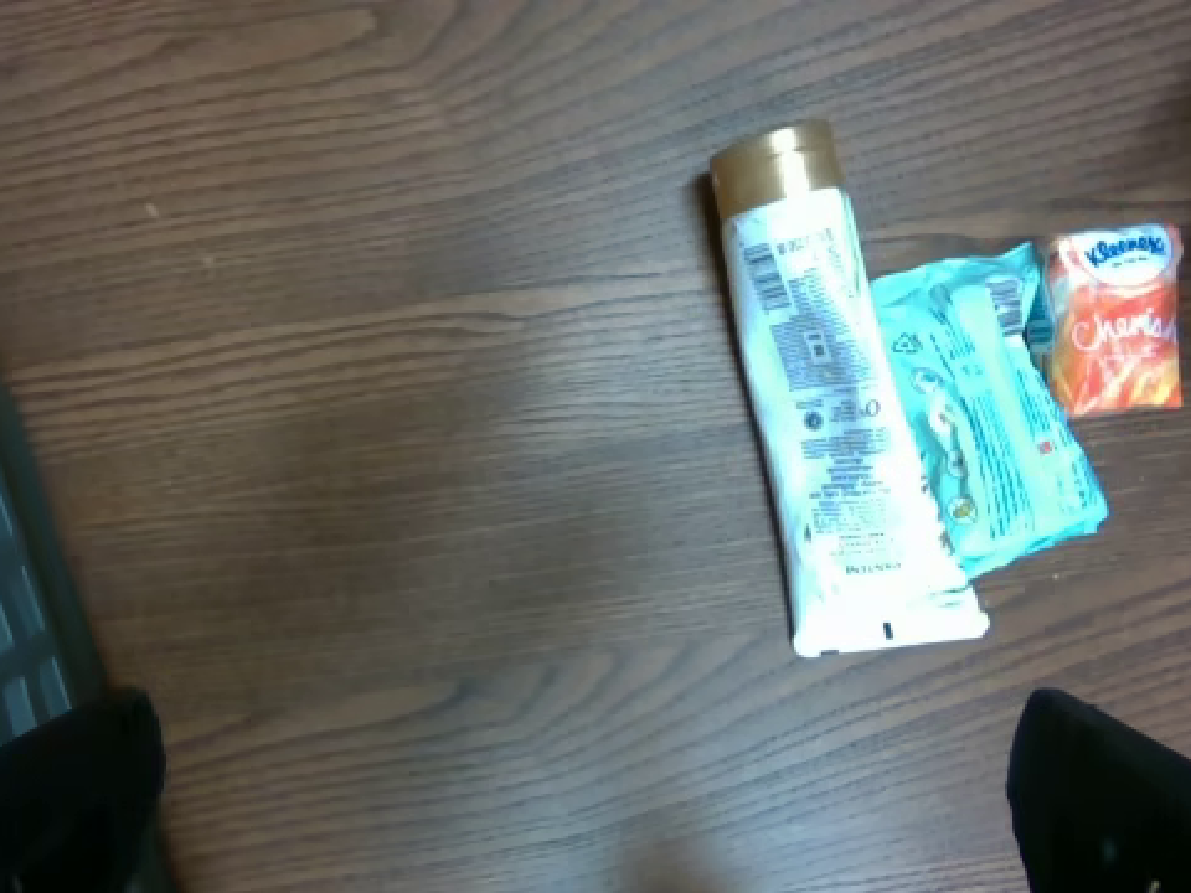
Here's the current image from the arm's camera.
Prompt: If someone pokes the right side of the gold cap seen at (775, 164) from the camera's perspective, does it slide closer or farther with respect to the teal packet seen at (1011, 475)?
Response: farther

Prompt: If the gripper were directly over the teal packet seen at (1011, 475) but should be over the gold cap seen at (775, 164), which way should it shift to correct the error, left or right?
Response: left

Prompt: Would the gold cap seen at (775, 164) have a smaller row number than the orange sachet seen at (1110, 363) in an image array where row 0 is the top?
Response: yes

